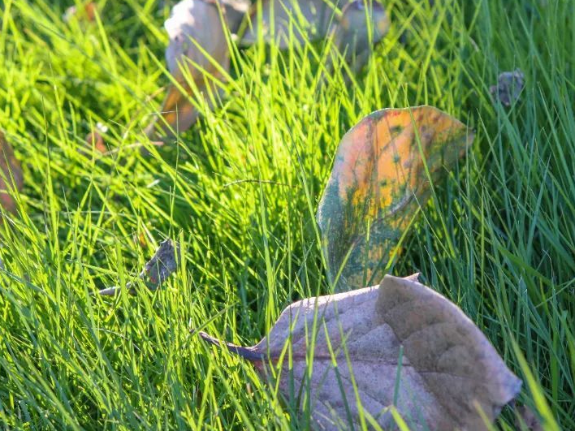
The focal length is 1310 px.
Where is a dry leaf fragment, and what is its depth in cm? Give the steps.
Pixel: (386, 368)
Opposite edges: (209, 338), (517, 391)
Size in the image = √((517 - 209)² + (391 - 338)²) = 313 px
Real size ≈ 11.5 cm
Depth = focal length · real size / size in the image = 1310 · 11.5 / 313 = 48.1 cm
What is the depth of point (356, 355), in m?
0.493
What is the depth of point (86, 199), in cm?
64.6
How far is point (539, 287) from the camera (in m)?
0.535
